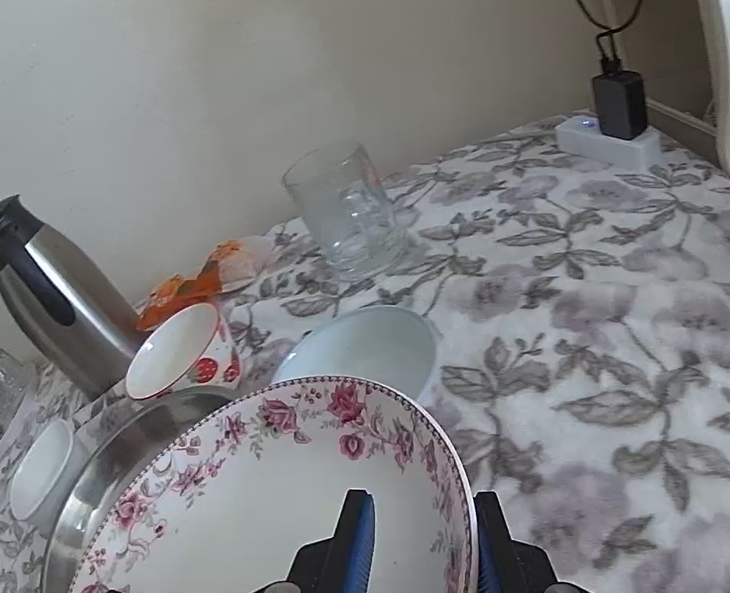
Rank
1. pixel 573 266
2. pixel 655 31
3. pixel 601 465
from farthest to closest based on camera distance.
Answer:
pixel 655 31 > pixel 573 266 > pixel 601 465

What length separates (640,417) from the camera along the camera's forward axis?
22.7 cm

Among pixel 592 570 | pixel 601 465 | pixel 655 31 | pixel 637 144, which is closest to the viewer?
pixel 592 570

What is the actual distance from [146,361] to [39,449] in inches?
6.63

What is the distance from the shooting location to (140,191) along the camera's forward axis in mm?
634

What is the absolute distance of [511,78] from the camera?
58.8 cm

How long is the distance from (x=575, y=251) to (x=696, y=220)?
113 mm

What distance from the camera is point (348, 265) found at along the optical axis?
0.453m

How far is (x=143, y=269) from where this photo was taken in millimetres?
699

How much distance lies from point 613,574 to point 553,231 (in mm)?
288

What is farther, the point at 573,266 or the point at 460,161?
the point at 460,161

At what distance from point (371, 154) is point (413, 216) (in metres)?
0.186

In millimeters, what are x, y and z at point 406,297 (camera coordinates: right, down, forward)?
(34, 1, 395)

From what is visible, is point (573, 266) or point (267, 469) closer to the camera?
point (267, 469)

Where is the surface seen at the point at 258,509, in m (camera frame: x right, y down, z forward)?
(-0.046, 0.087, 0.182)

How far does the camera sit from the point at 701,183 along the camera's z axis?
1.176ft

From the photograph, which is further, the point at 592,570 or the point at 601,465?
the point at 601,465

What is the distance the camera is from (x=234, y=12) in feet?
1.703

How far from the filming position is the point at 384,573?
129mm

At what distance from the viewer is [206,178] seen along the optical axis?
0.639m

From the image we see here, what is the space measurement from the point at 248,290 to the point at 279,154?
217mm

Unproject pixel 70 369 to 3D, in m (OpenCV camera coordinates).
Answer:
(-0.364, 0.072, 0.501)

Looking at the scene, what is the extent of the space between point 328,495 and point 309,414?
33mm
